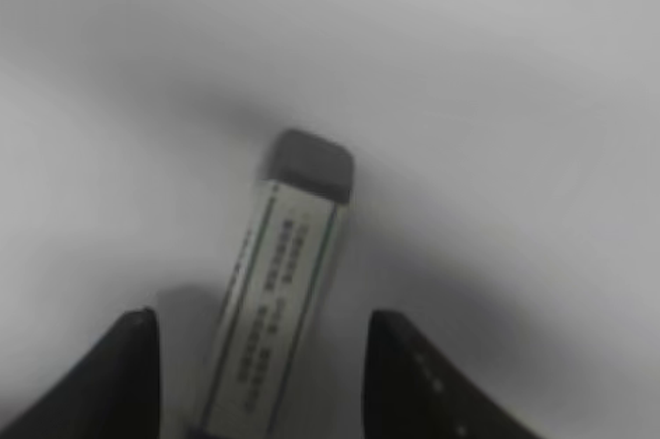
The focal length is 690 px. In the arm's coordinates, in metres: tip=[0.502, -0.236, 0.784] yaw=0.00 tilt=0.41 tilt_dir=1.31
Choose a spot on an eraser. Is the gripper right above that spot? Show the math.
Eraser: at (273, 311)
Where the gripper would land: (258, 354)
Offset right in the image ≈ 0.003 m
Offset up in the image ≈ 0.007 m
Image right, in the arm's axes = (cos(yaw), sin(yaw)) = (cos(0.00), sin(0.00)) = (1.000, 0.000)
Image up, in the arm's axes = (-sin(yaw), cos(yaw)) = (0.000, 1.000)
Move = offset right × image right + offset up × image up = 0.003 × (1.000, 0.000) + 0.007 × (0.000, 1.000) = (0.003, 0.007) m
Target = tip + move = (0.502, -0.236) + (0.003, 0.007) = (0.505, -0.229) m
Distance to move = √(0.003² + 0.007²) = 0.008 m
Lined up (within 0.02 m)? 0.008 < 0.02, so yes
